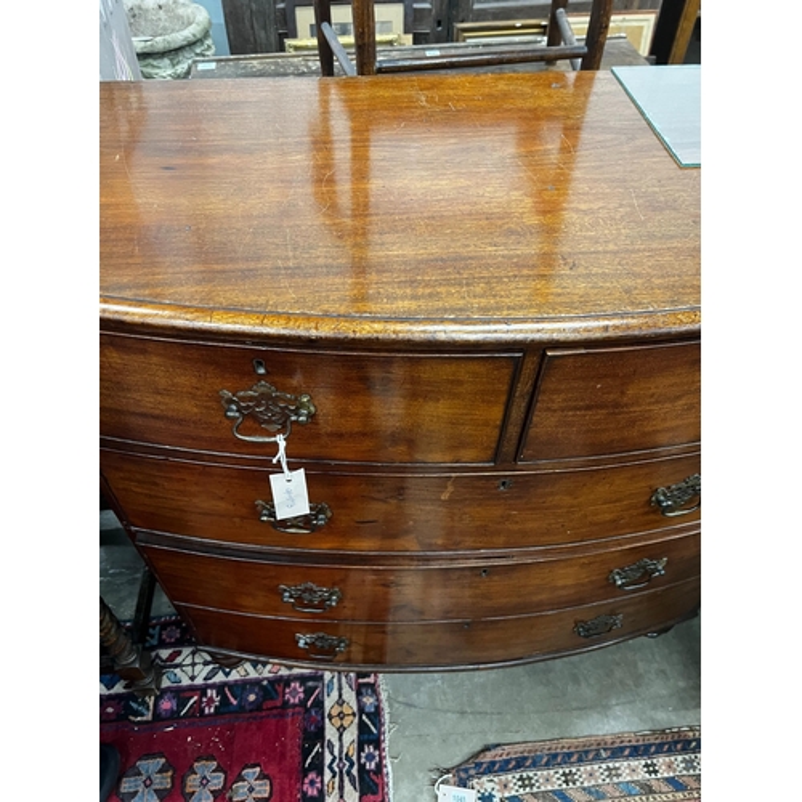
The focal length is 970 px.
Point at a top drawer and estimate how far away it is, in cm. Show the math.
Position in the image: (331, 388)
Edges: (103, 388), (504, 411)
Size in the image = √((504 − 103)² + (411 − 388)²) = 402 px
Physical size ≈ 48.8 cm
Depth = focal length × physical size / size in the image = 970 × 48.8 / 402 = 117.8 cm
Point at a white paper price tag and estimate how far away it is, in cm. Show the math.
Position in the image: (289, 493)
Edges: (287, 472), (292, 517)
Size in the image = √((292 − 287)² + (517 − 472)²) = 45 px
Physical size ≈ 5.9 cm
Depth = focal length × physical size / size in the image = 970 × 5.9 / 45 = 127.2 cm
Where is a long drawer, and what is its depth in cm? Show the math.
Position in the image: (405, 504)
Edges: (121, 504), (698, 509)
Size in the image = √((698 − 121)² + (509 − 504)²) = 577 px
Physical size ≈ 81.0 cm
Depth = focal length × physical size / size in the image = 970 × 81.0 / 577 = 136.2 cm
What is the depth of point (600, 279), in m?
1.119
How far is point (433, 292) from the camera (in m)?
1.098
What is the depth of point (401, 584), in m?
1.497
